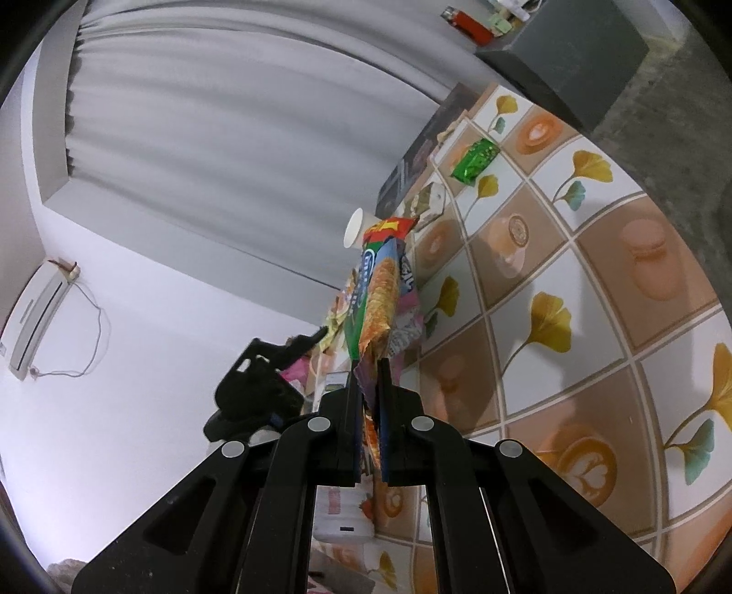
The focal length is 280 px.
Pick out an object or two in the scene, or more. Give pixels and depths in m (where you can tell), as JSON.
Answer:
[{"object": "green chip bag", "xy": [355, 315]}, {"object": "orange-and-blue snack bag", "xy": [382, 293]}, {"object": "tablecloth", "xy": [572, 293], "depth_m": 0.146}]

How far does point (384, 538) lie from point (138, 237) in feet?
5.486

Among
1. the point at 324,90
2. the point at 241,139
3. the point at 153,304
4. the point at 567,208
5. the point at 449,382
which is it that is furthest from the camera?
the point at 153,304

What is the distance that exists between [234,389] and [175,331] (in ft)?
4.038

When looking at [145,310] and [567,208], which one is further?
[145,310]

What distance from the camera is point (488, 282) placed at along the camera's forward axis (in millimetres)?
230

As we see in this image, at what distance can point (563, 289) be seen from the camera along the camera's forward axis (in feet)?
0.503

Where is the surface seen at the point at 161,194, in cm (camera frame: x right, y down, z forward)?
(-113.3, -56.5, 111.8)

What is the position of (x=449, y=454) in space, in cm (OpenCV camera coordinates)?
(1.9, 3.9, 6.2)

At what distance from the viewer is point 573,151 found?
0.551 ft

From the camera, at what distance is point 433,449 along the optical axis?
0.216ft

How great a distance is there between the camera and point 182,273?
1191mm

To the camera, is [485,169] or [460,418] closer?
[460,418]

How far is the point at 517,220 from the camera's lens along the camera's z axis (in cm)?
21.7

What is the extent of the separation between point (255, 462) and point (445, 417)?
18.3cm

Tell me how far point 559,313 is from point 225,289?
4.641 feet

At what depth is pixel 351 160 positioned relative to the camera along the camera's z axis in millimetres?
1046

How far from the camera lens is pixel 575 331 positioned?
13.5 centimetres
